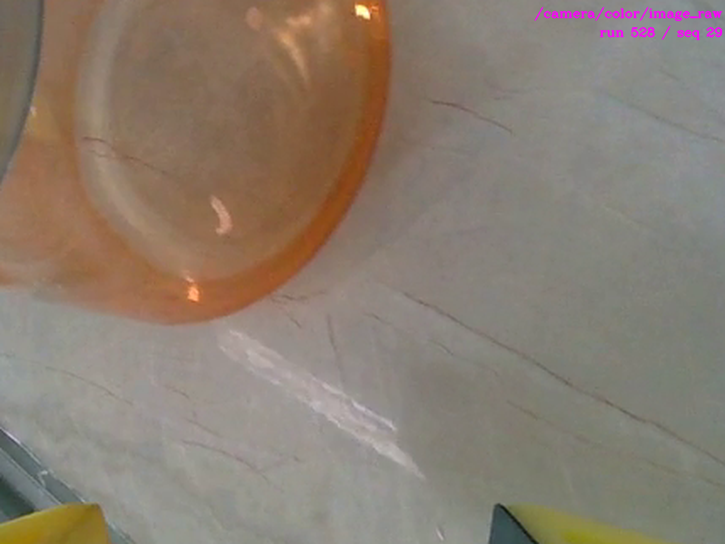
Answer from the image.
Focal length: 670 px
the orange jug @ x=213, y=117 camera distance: 16 cm
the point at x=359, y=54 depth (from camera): 14 cm
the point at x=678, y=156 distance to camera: 12 cm
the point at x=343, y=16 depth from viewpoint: 14 cm
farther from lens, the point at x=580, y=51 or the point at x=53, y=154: the point at x=53, y=154
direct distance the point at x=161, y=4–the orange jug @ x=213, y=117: 3 cm
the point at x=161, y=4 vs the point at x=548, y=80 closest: the point at x=548, y=80
